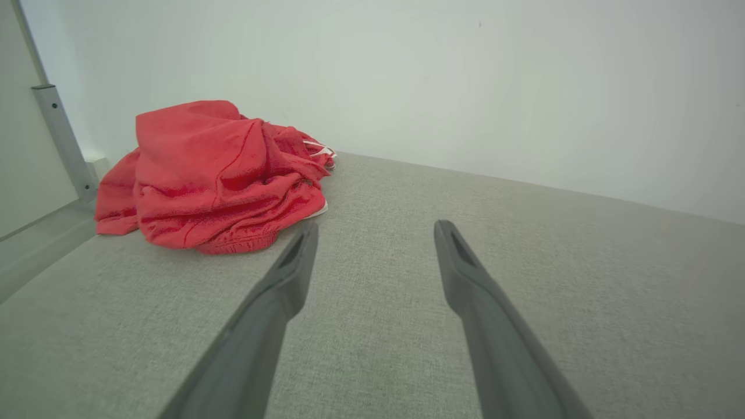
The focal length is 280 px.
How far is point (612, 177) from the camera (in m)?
0.638
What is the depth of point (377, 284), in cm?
24.9
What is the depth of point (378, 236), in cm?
30.0
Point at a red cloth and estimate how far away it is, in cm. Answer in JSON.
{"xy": [216, 184], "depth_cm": 23.7}
